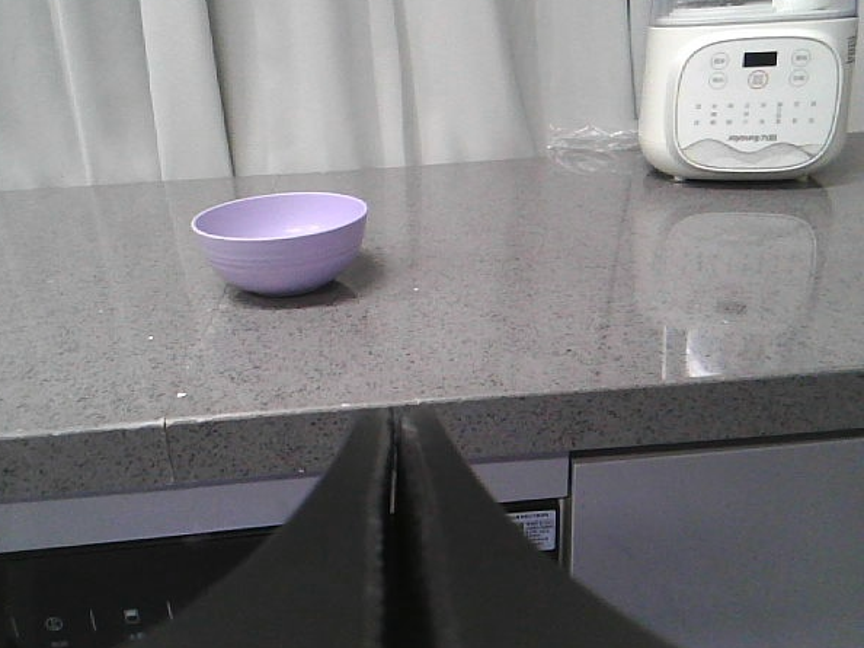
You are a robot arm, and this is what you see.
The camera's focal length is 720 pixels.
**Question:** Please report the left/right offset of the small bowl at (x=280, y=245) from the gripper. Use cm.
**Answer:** left: 7.5

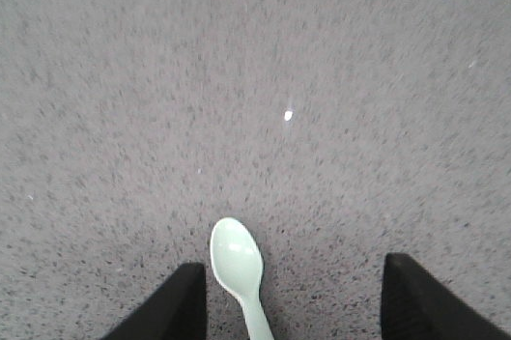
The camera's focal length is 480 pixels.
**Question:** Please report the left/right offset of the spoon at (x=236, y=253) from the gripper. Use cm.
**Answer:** left: 3.5

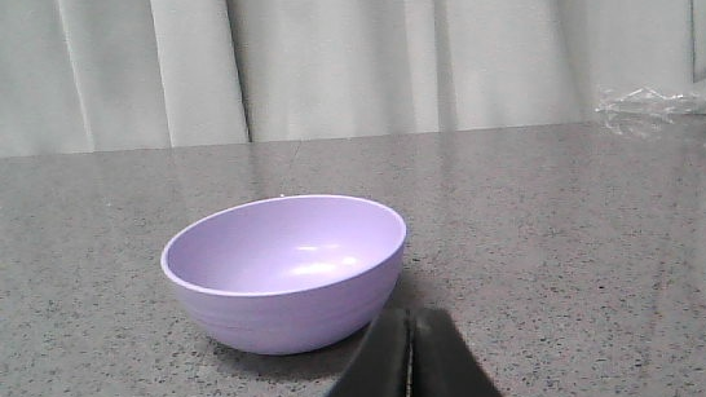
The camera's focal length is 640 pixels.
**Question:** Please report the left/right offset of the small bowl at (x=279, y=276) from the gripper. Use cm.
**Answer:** left: 8.0

